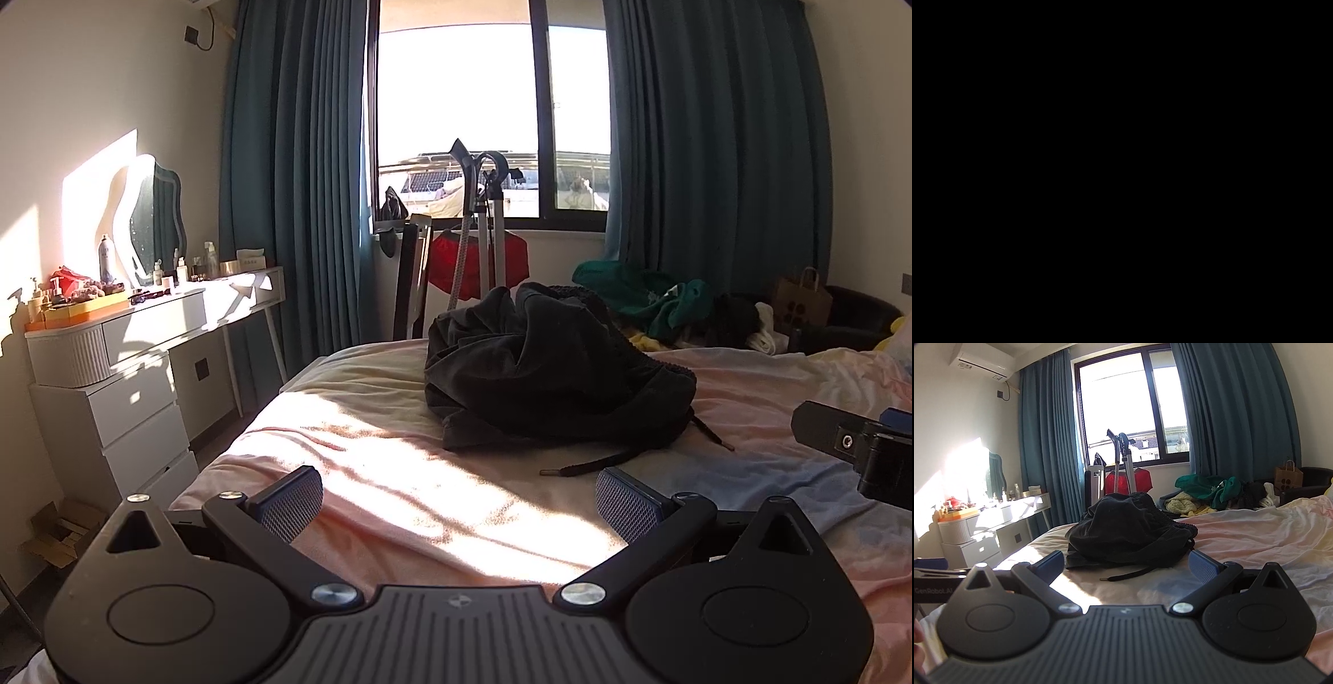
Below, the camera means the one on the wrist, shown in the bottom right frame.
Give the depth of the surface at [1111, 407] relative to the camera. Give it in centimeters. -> 200.0 cm
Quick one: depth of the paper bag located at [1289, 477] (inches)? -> 49.2 in
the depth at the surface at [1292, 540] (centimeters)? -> 43.5 cm
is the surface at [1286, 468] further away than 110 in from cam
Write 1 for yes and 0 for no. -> 0
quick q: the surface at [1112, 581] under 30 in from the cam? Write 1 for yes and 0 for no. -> 1
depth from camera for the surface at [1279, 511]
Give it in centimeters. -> 60.2 cm
